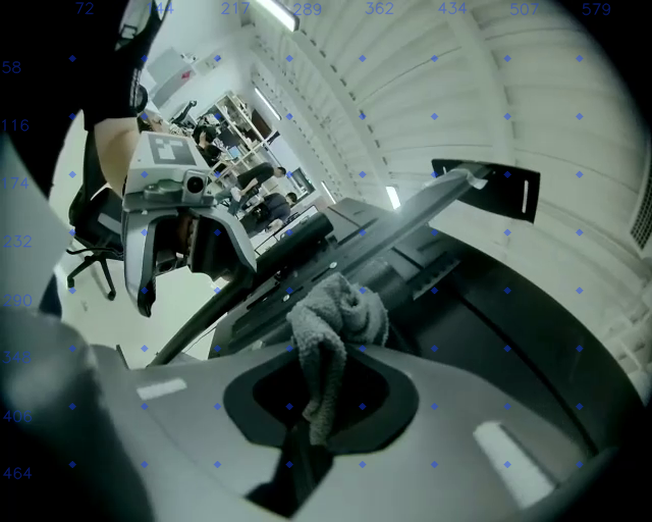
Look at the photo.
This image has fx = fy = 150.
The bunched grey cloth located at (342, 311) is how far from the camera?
97 millimetres
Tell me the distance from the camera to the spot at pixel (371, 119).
1577 millimetres
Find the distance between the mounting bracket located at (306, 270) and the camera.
266 millimetres
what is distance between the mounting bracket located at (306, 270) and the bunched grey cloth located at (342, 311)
175 millimetres
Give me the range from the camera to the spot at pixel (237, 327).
252 millimetres
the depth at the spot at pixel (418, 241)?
307 millimetres
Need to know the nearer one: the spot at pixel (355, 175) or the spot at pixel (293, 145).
the spot at pixel (355, 175)
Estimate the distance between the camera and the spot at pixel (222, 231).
150 millimetres
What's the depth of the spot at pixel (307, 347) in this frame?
75 millimetres
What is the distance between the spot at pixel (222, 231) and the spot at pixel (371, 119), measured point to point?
2431 millimetres
